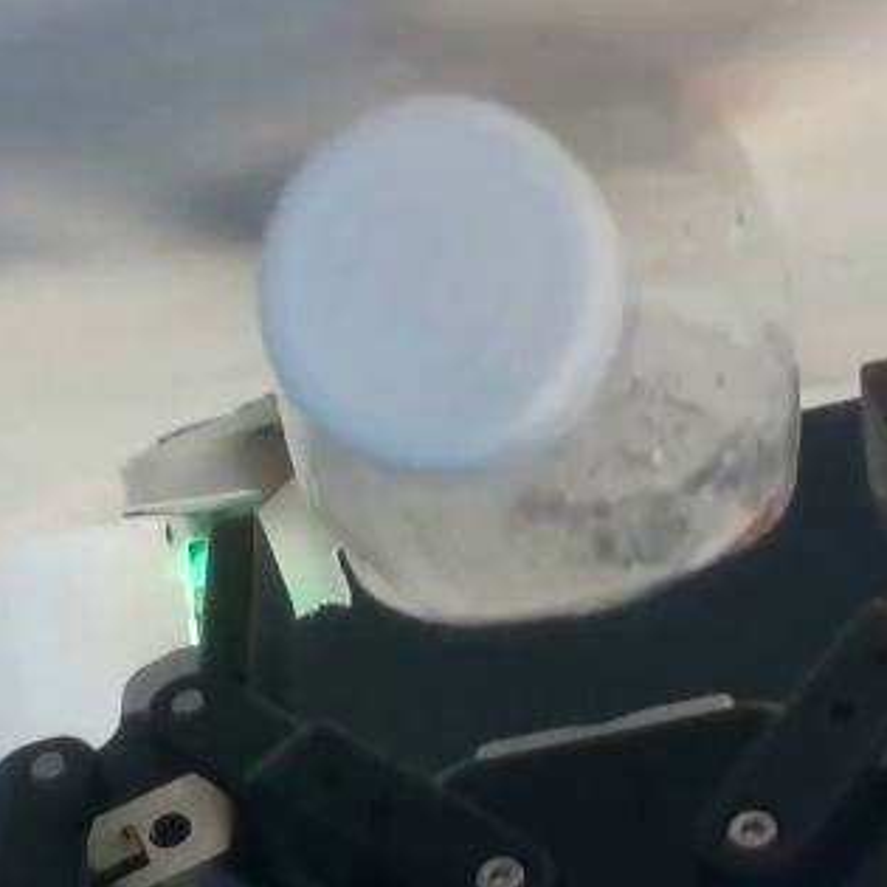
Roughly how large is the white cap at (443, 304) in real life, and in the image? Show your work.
Actual size ≈ 3.3 cm
Endpoints: (443, 97), (443, 471)
Size in the image = 471 − 97 = 374 px
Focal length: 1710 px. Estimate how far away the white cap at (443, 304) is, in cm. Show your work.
Depth = focal length × actual size / size in the image = 1710 × 3.3 / 374 = 15.1 cm
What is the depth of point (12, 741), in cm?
56.0
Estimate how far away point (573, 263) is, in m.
0.149
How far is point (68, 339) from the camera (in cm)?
32.6
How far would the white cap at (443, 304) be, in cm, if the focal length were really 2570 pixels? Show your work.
Depth = focal length × actual size / size in the image = 2570 × 3.3 / 374 = 22.7 cm
